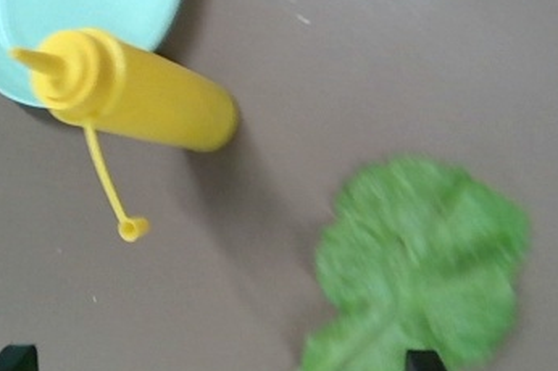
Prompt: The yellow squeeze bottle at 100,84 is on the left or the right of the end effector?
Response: Left

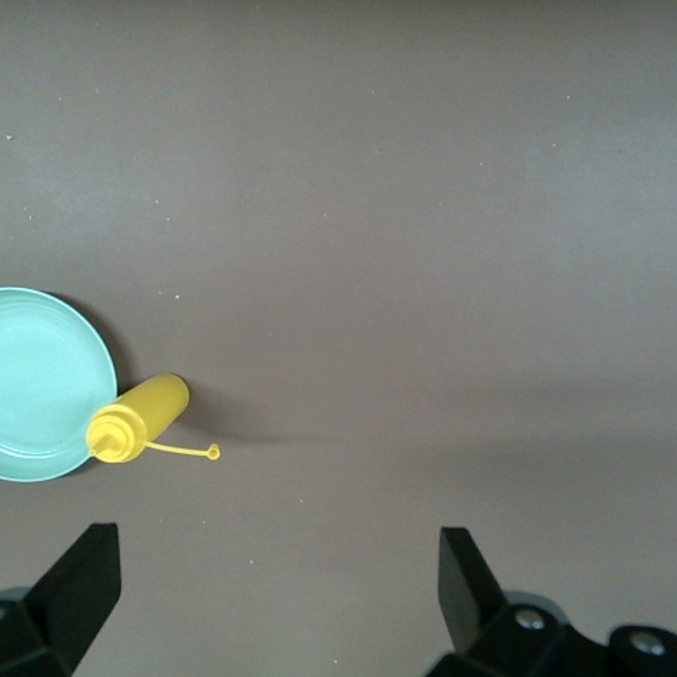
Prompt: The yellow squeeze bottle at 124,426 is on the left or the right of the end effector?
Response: Left

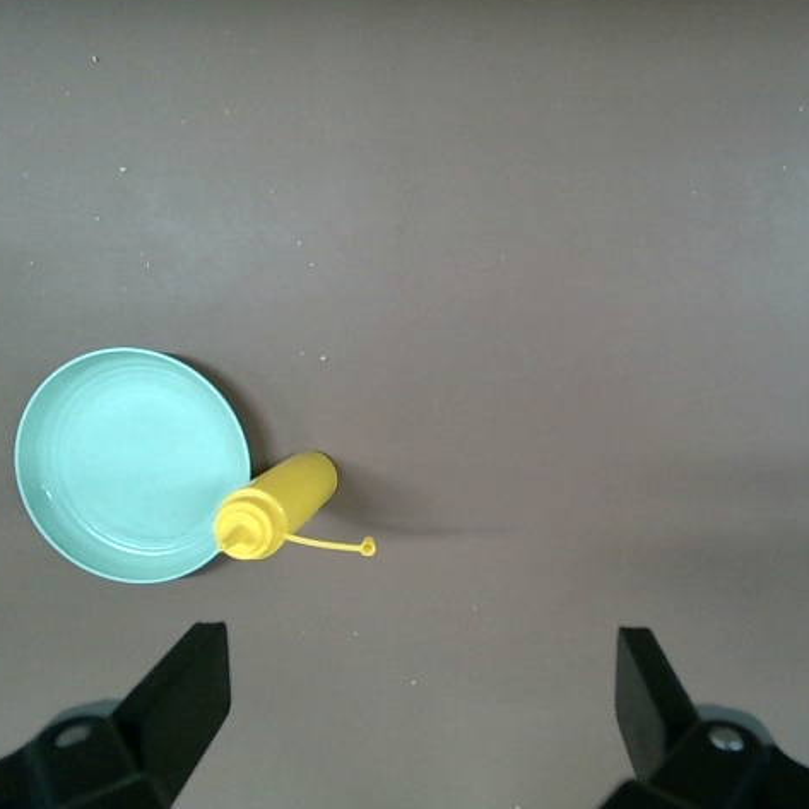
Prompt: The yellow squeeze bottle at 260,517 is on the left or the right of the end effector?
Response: Left

